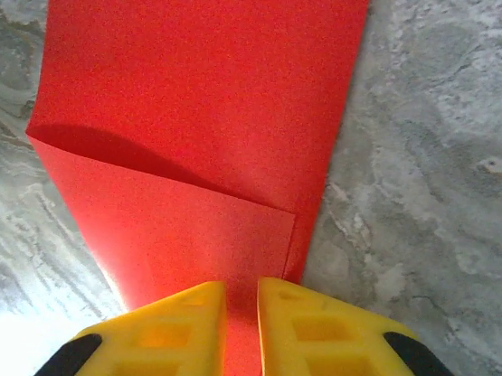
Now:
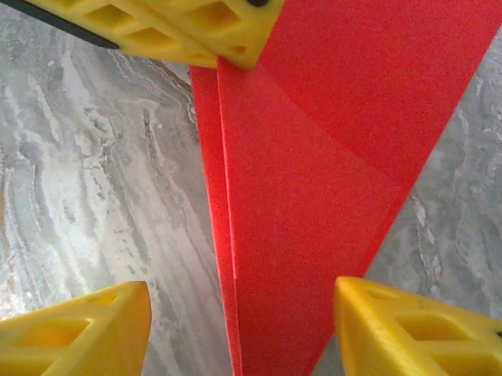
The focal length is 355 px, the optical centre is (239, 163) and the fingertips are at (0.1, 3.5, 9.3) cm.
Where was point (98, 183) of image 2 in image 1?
[49, 276]
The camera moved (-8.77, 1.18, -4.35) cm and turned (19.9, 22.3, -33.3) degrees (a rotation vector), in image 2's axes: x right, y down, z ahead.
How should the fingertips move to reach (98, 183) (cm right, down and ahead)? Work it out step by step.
In image 1: (49, 276)
Lens distortion: small
With the camera's turn undone = (49, 276) rotated by (-19.9, -22.3, 33.3) degrees = (-355, 246)
Parallax in x = -355 - 98 = -453 px
Pixels from centre = -355 - 239 = -594 px
Depth = (focal length × move right - pixels from centre × move ahead) / parallax = (355 × (-8.77) - (-594) × (-4.35)) / (-453) = (-3113.35 - 2583.9) / (-453) = -5697.25 / (-453) = 12.6 cm
Right of the camera = (x - centre x) × depth / focal length = (98 - 239) × 12.6 / 355 = -5.0 cm
Down from the camera = (y - centre y) × depth / focal length = (183 - 163) × 12.6 / 355 = 0.7 cm
From the fingertips = (right, down, depth) - fingertips = (-5.0, 0.7, 12.6) - (0.1, 3.5, 9.3) = (-5.1, -2.8, 3.3) cm
Between the fingers? no
